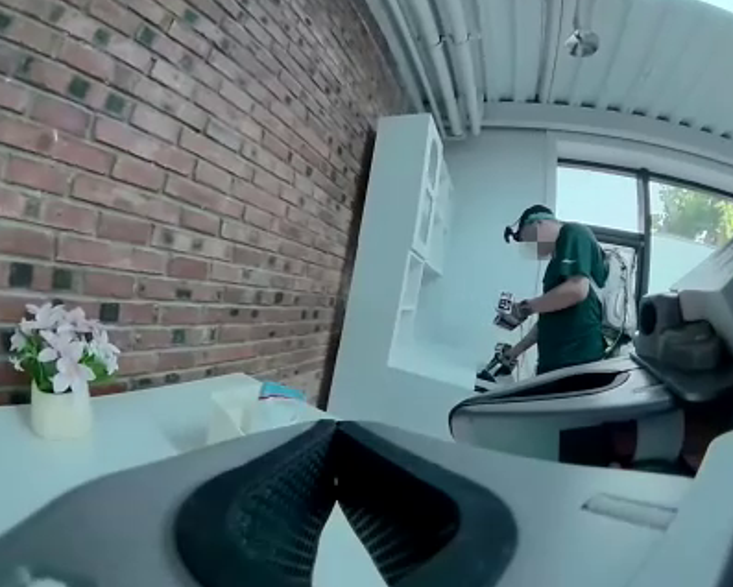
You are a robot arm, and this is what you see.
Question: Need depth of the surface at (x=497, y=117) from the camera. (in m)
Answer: Looks like 2.055 m.

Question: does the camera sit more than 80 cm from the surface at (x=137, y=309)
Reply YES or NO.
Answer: NO

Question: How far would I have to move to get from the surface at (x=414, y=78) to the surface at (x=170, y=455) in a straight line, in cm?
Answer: roughly 224.4 cm

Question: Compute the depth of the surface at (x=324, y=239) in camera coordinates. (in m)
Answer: Roughly 1.096 m from the viewpoint.

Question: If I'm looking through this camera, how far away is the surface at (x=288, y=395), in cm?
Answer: Approximately 39.5 cm.

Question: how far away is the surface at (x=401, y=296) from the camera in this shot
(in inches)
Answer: 45.3 in from the camera.

